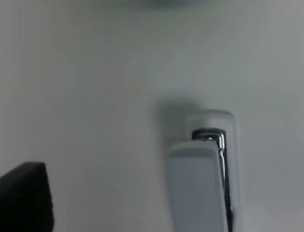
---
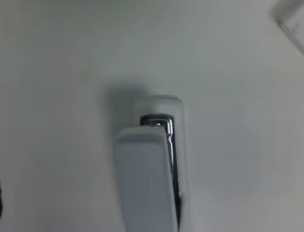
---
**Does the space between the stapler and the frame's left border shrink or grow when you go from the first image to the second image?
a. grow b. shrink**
b. shrink

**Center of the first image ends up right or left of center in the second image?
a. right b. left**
b. left

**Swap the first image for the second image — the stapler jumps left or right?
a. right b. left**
b. left

